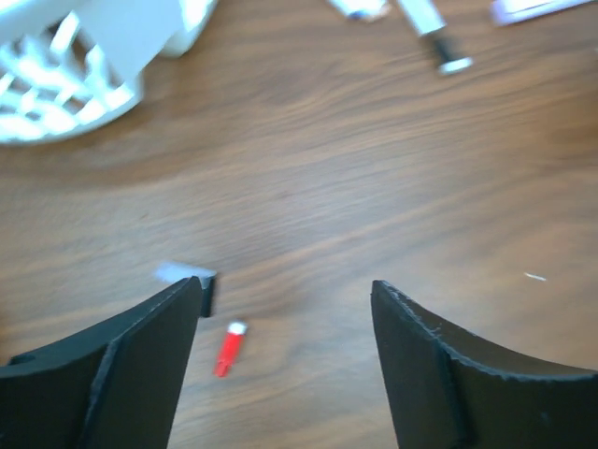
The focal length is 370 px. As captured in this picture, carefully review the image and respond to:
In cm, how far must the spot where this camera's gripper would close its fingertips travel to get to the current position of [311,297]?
14.2

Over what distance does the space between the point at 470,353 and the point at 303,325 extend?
0.708ft

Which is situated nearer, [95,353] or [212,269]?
[95,353]

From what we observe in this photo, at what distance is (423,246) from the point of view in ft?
0.987

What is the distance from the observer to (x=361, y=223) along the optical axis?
297 millimetres

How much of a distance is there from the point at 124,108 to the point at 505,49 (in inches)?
13.07

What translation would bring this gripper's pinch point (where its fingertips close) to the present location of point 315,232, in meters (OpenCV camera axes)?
(0.016, -0.020, 0.144)

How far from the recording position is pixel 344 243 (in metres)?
0.294

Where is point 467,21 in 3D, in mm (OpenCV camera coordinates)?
(149, -187, 329)

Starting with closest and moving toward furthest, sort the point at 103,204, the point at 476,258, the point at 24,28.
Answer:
1. the point at 24,28
2. the point at 103,204
3. the point at 476,258

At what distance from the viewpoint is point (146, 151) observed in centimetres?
28.6

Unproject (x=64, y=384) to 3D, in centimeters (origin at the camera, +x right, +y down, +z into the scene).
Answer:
(-4.3, 2.8, 6.4)

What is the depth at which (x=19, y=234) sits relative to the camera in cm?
26.9

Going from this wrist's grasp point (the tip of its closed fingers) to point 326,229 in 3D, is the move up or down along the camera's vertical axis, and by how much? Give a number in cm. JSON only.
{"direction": "up", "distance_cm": 2.3}

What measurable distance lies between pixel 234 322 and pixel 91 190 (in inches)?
5.91

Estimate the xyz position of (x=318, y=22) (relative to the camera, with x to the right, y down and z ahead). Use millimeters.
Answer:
(11, -177, 313)

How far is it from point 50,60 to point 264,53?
0.164 meters

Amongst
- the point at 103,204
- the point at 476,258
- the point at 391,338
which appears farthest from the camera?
the point at 476,258

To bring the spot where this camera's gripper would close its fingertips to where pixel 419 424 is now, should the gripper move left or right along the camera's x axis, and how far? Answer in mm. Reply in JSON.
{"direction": "right", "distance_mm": 37}

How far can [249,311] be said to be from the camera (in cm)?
28.0

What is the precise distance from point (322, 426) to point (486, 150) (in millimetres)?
266

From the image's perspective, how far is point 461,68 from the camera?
0.322 meters

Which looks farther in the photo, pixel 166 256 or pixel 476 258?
pixel 476 258

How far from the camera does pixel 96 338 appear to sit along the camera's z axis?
85 mm

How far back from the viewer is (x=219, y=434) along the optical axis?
26.8cm

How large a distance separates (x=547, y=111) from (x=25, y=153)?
440 millimetres

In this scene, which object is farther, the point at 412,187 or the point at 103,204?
the point at 412,187
